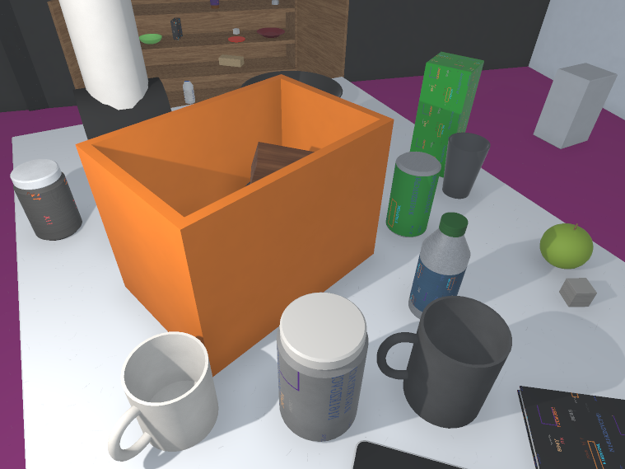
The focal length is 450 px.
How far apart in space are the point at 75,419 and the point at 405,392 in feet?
1.165

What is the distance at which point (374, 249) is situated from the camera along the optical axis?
674 mm

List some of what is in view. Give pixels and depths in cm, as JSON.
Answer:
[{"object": "mug", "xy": [442, 377], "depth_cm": 42.6}, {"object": "block", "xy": [577, 292], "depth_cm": 59.2}, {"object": "jar", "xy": [320, 364], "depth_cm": 37.3}]

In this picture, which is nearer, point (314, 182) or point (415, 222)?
point (314, 182)

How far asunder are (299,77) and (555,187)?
1624mm

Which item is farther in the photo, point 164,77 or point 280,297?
point 164,77

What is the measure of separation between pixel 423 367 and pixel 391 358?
99 millimetres

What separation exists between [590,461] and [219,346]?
0.392 meters

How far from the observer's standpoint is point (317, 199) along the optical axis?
1.638ft

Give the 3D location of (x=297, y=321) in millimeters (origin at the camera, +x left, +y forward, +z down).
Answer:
(13, 400, 78)

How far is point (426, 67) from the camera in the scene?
752 millimetres

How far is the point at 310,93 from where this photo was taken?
601 mm

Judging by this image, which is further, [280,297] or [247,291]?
[280,297]

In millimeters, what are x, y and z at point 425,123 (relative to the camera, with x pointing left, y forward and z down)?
(-204, 808, -201)

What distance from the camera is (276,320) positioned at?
1.832 feet

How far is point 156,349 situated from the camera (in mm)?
457

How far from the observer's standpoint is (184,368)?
490mm

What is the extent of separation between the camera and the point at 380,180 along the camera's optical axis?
1.928ft
